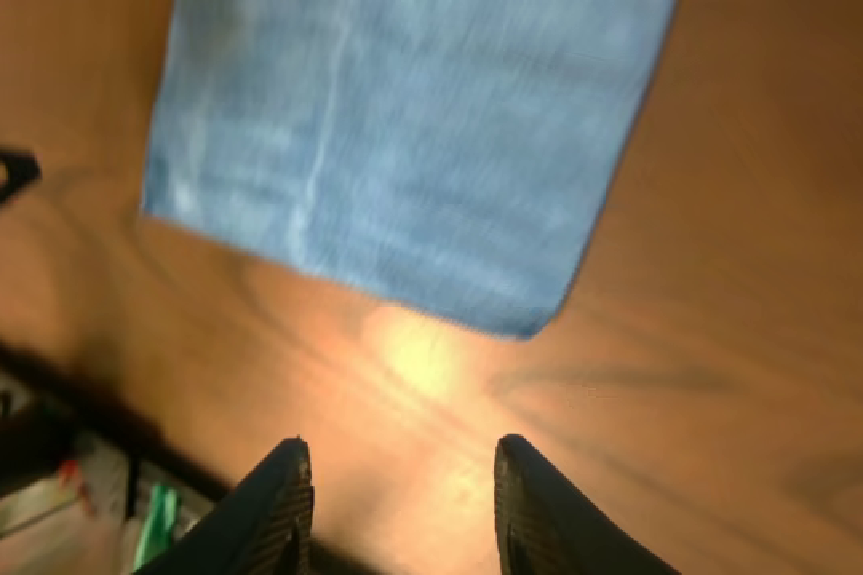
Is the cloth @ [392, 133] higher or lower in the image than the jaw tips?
higher
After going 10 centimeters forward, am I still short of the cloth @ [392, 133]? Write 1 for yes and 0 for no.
1
